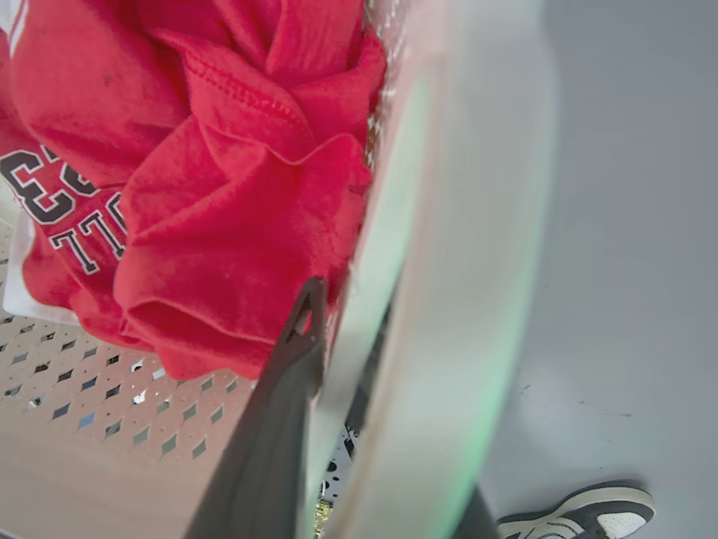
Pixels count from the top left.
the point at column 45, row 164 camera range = 6 inches
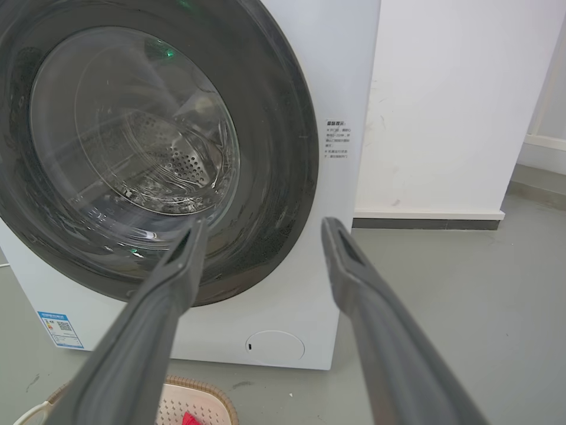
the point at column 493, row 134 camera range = 36 inches
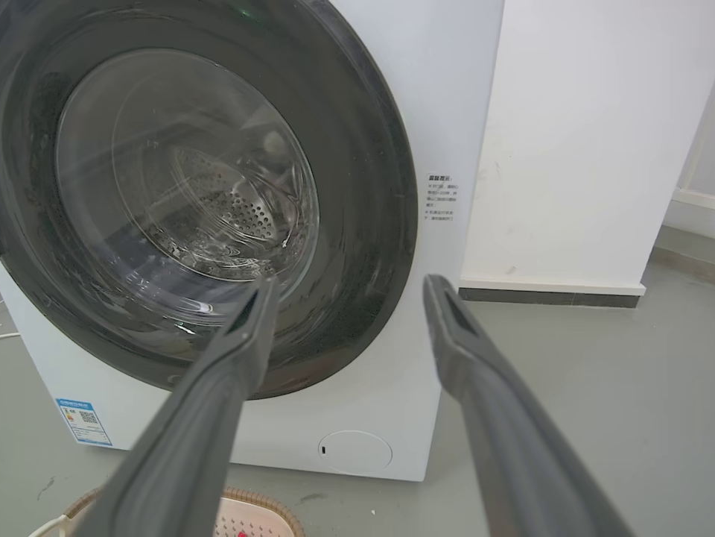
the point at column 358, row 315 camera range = 15 inches
